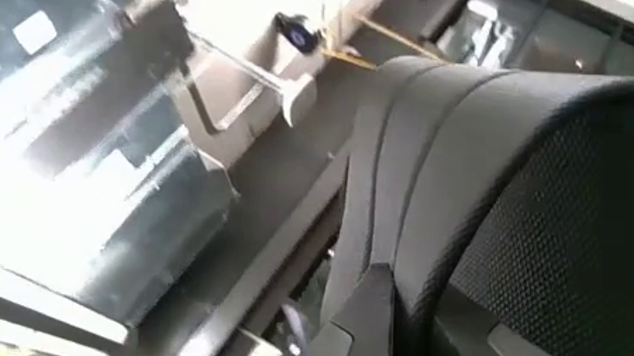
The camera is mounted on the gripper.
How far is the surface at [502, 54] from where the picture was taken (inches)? 179.6 inches.
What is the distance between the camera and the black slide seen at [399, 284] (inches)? 3.6 inches.
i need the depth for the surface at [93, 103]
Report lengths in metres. 1.958 metres.
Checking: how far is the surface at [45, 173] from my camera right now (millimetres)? 1918 millimetres.
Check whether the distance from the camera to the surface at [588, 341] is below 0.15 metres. Yes.
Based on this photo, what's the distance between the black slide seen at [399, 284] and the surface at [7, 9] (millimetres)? 1670 millimetres.
